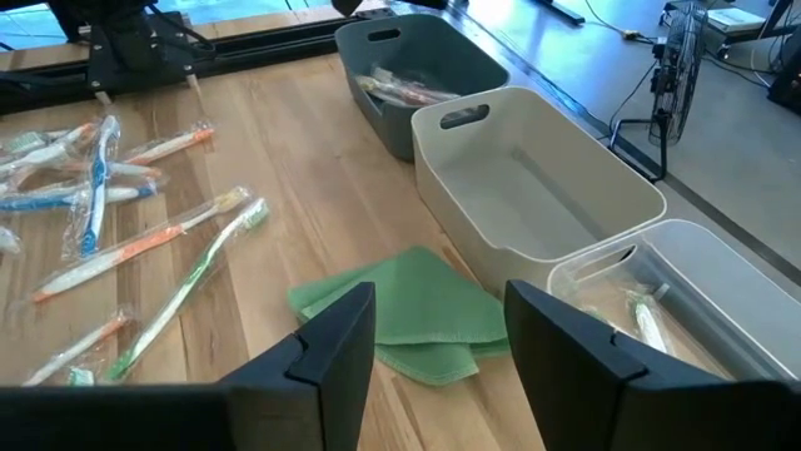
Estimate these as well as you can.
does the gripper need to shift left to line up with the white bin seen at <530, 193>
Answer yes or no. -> No.
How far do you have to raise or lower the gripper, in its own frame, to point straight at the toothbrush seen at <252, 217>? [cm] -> 6.9 centimeters down.
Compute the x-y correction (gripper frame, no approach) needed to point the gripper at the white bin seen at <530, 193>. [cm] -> 11.3 centimeters right; 5.9 centimeters down.
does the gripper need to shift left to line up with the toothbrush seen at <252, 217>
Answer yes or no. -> Yes.
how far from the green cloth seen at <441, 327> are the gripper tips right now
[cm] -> 19.1 centimeters.
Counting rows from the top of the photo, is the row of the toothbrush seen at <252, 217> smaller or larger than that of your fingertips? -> Smaller.
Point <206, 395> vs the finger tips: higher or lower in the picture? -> Lower.
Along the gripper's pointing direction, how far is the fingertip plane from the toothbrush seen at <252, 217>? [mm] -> 258 millimeters.
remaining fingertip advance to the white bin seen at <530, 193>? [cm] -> 30.2 centimeters.
